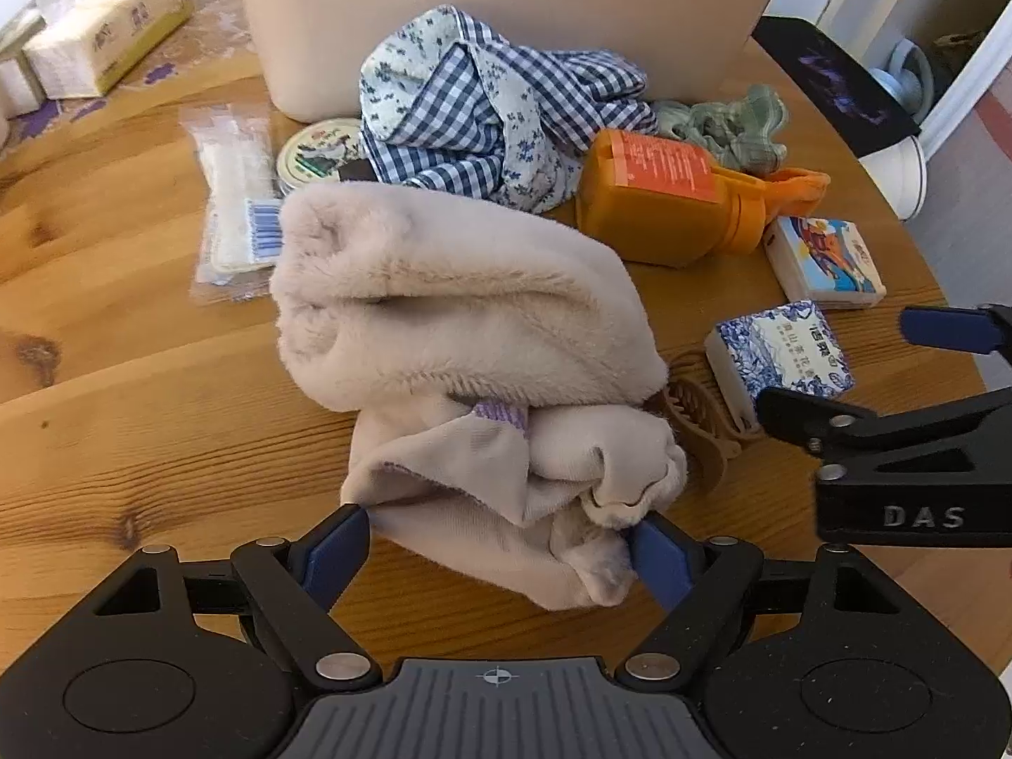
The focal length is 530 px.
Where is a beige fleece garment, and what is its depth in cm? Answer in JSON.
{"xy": [471, 343], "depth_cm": 12.8}
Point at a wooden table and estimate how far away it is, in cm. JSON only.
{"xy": [100, 420], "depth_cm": 18.0}
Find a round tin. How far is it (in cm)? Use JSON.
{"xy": [321, 152], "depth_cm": 21.7}
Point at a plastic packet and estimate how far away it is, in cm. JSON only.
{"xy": [237, 202], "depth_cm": 20.4}
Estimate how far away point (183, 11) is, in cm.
28.3
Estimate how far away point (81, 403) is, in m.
0.18
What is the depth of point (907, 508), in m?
0.09
